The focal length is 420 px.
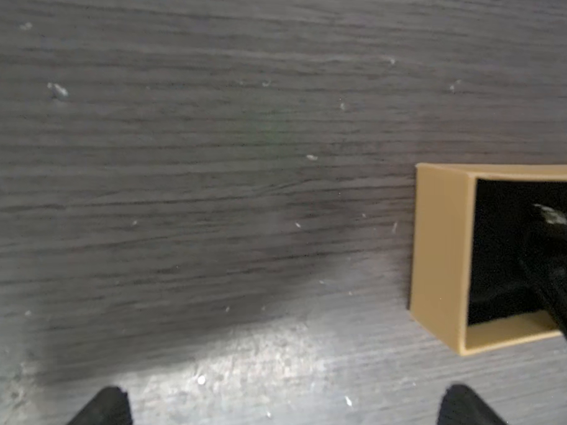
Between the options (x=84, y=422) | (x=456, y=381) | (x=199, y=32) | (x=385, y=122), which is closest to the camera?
(x=84, y=422)

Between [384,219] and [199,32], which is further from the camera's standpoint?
[384,219]

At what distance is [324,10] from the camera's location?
116 mm

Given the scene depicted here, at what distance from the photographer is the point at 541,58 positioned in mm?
143

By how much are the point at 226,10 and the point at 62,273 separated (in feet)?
0.252

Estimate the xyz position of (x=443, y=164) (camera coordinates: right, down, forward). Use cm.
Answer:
(5.3, -1.5, 13.8)

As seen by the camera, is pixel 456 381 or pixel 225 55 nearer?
pixel 225 55

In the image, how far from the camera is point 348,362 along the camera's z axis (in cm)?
13.9

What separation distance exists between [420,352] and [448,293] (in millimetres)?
33

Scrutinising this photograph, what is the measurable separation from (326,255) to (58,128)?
0.081m

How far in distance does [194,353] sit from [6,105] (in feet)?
0.254

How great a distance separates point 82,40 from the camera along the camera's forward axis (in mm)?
98

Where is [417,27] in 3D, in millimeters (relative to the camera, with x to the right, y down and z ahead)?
(41, -54, 126)

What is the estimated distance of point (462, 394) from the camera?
0.093 metres

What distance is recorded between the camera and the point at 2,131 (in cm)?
9.6

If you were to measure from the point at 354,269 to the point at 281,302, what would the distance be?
25 mm

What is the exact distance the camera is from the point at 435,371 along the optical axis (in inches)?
5.96

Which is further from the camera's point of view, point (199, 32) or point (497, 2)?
point (497, 2)

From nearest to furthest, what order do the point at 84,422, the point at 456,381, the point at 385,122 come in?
the point at 84,422, the point at 385,122, the point at 456,381

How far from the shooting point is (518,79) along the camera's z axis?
141mm

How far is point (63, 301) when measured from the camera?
10.8 cm

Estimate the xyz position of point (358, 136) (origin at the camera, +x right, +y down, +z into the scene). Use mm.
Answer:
(23, -22, 126)
